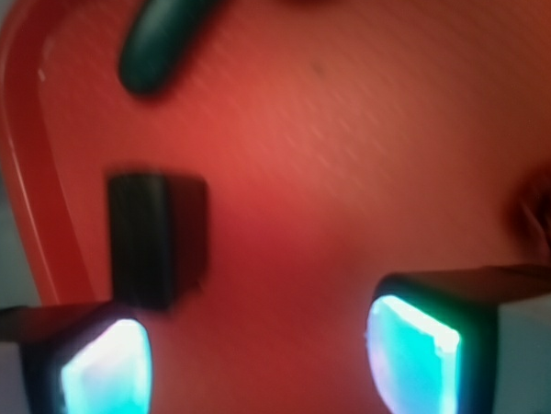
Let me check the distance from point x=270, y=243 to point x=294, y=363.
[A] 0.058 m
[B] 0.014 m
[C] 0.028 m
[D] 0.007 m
[A]
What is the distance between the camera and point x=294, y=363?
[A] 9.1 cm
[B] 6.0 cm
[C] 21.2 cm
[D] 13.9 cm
[D]
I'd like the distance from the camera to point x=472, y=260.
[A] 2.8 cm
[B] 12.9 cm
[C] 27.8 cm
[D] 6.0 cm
[B]
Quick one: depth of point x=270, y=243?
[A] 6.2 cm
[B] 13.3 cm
[B]
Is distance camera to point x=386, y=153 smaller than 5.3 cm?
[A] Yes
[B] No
[B]
